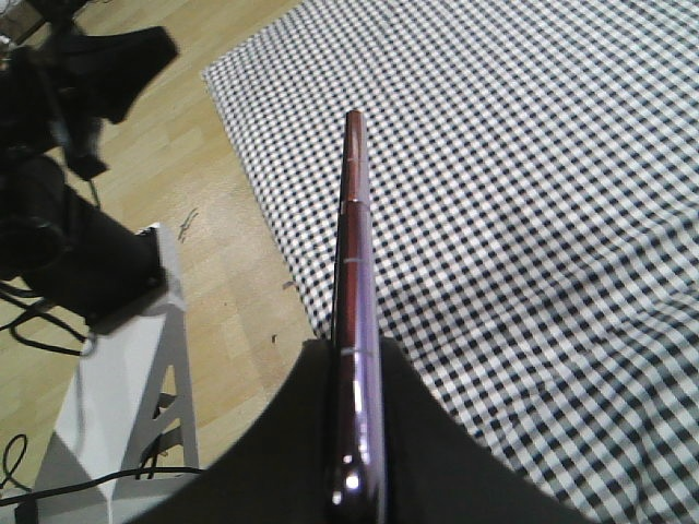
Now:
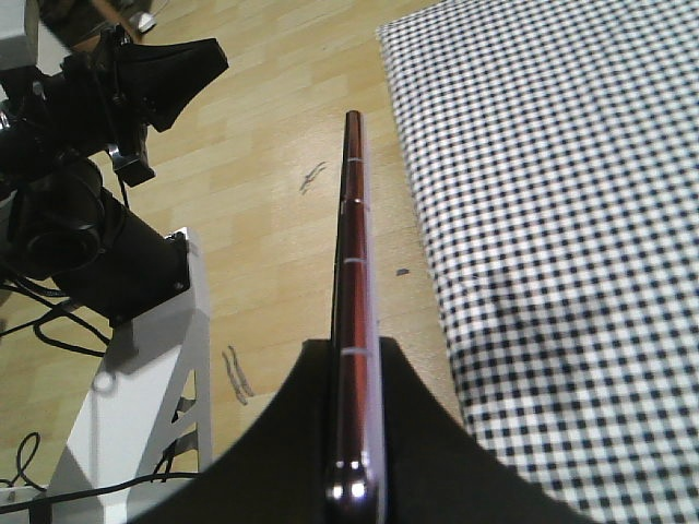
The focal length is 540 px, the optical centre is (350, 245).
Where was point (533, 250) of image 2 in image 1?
hidden
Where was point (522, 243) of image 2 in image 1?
hidden
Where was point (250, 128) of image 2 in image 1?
[118, 196]
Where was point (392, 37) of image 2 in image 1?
[214, 77]
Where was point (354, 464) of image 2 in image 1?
moved
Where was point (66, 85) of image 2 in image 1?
moved
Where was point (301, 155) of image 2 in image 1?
[173, 208]
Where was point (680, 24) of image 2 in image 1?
[432, 15]
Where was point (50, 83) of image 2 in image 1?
moved
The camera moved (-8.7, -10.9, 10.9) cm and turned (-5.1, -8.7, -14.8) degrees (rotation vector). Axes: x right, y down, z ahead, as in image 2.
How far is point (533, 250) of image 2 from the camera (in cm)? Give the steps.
In image 1: hidden, so can't triangulate
Depth ≈ 72.5 cm
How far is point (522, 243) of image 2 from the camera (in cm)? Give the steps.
In image 1: hidden, so can't triangulate
Depth ≈ 73.6 cm
